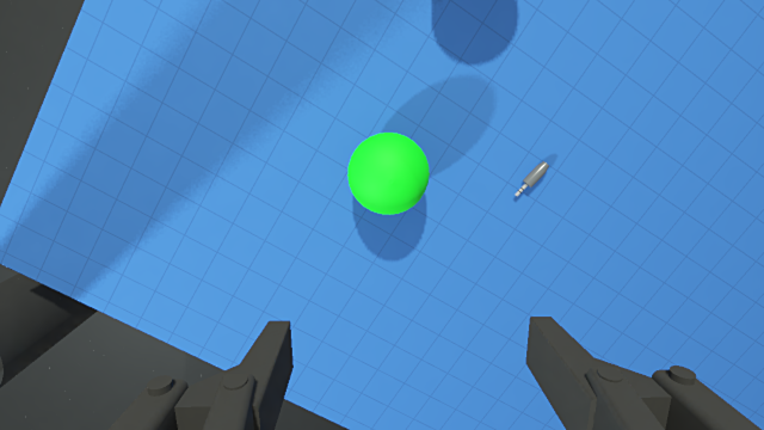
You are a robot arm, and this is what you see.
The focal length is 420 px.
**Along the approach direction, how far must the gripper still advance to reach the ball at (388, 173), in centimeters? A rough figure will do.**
approx. 20 centimeters

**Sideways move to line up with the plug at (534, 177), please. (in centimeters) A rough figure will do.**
13 centimeters right

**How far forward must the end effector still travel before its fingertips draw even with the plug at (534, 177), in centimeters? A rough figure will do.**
approx. 26 centimeters

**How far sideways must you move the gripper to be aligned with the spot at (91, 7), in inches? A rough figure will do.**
9 inches left

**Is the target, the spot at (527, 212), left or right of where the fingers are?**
right

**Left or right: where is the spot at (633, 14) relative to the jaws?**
right

